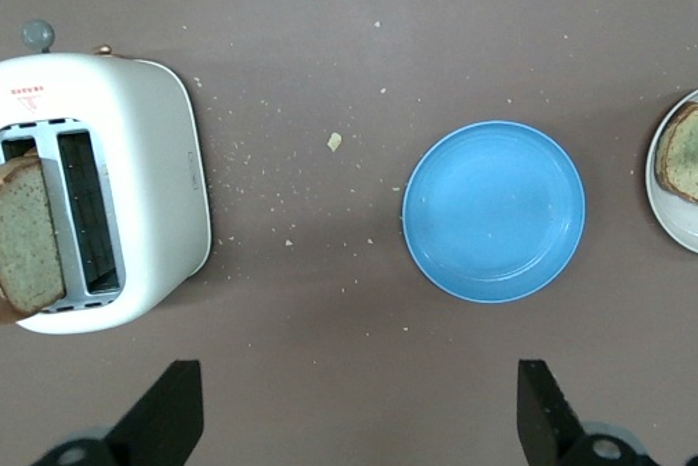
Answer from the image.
- Which direction in the image, down or up, should the bread slice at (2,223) be moved toward the toaster?
- Up.
- To bring the bread slice to the toaster, should the robot move it toward the left or the right side of the image?
- Right.
- Consider the bread slice. Is the blue plate at (494,199) to its right or its left in the image?
- Right.
- Toward the blue plate at (494,199): does the toaster go closer to the camera or farther from the camera?
- Farther.
- Would the blue plate at (494,199) be narrow enough for fingers opened to 490 millimeters? Yes or no?
- Yes.
